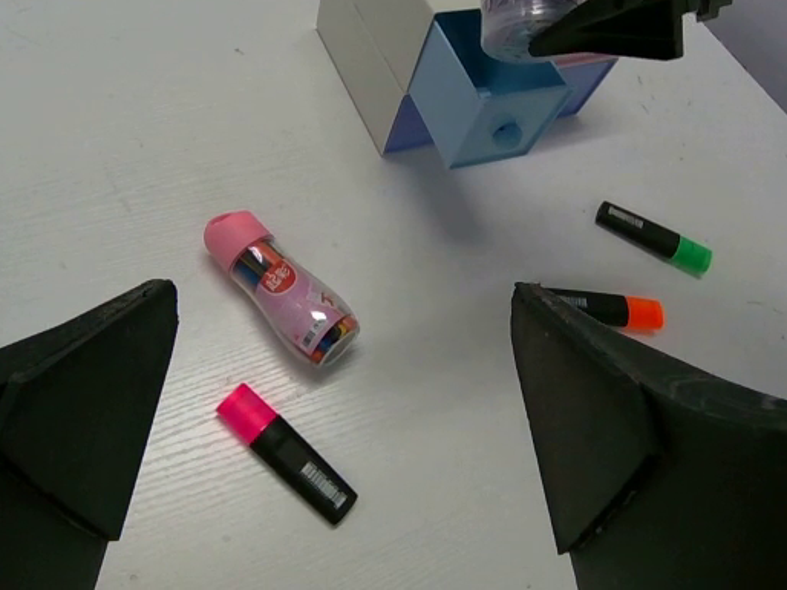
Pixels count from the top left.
Which side would I find the pink-ended black marker on relative to my fingers, left or right?
Answer: With respect to the fingers, the pink-ended black marker is located on the left.
Going 2.6 cm along the direction the fingers point: short of the pink-ended black marker still? Write 1 for yes and 0 for no.
Answer: 1
